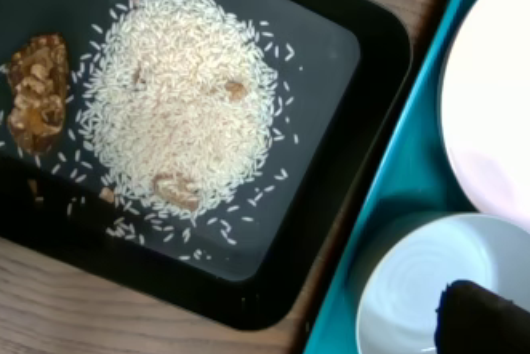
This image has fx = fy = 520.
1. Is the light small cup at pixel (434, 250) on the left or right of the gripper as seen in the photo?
right
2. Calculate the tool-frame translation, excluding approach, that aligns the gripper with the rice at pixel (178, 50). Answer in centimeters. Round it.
1 cm to the left, then 2 cm down
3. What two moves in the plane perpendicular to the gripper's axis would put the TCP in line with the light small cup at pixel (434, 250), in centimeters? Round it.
15 cm to the right, then 14 cm down
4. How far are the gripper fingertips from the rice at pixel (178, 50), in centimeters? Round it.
21 cm
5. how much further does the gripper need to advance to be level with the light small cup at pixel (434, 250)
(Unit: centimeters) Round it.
18 cm
